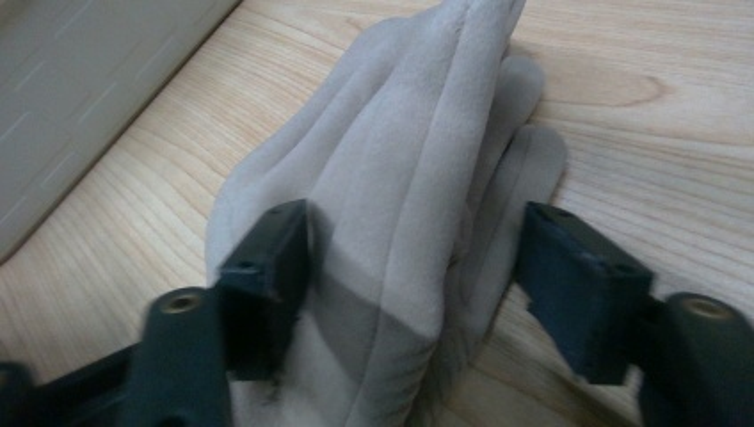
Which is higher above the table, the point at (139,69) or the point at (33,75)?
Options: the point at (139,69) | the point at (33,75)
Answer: the point at (33,75)
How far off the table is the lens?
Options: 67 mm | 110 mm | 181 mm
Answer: 110 mm
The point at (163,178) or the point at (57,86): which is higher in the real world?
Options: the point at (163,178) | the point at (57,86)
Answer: the point at (57,86)
